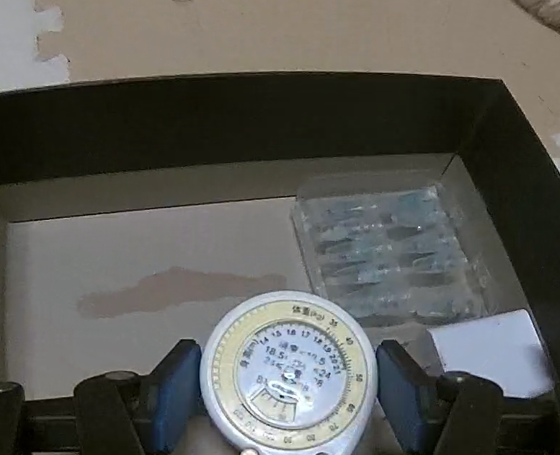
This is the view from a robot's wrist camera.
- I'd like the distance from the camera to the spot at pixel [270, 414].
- 14.2 cm
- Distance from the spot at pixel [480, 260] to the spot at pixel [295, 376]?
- 10.5 cm
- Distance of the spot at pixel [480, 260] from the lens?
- 21.2 cm
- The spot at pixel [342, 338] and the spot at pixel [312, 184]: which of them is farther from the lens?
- the spot at pixel [312, 184]
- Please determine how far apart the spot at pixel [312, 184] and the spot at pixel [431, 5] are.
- 21.4 cm
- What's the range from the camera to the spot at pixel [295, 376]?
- 14.7 cm
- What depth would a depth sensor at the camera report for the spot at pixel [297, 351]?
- 15.0 cm
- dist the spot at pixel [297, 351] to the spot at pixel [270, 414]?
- 1.9 cm
